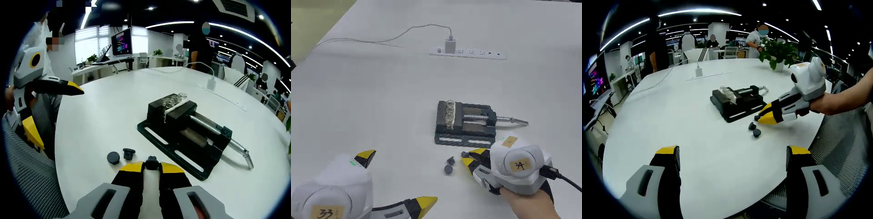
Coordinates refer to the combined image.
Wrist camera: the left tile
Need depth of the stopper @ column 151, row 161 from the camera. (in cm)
11.1 cm
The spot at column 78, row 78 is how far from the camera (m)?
1.917 m
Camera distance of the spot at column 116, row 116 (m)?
0.202 m
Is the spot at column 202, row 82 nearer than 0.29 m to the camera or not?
No
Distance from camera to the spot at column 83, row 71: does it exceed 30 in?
Yes
